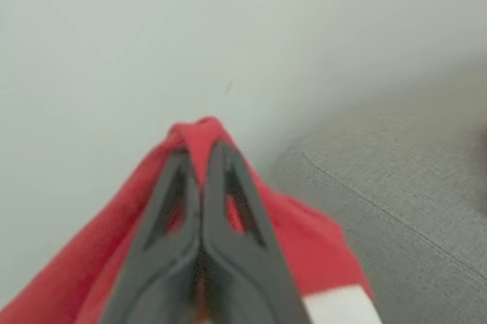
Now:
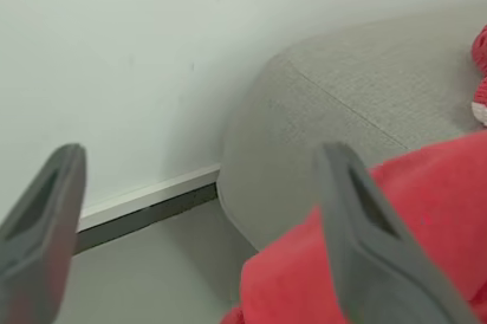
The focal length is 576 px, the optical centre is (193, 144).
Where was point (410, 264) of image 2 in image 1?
on the gripper
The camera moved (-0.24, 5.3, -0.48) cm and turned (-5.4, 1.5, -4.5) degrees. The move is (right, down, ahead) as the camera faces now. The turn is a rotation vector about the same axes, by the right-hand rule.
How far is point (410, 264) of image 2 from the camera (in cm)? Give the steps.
Same point in image 1: it moves with the camera, so can't triangulate
Estimated depth ≈ 8.2 cm
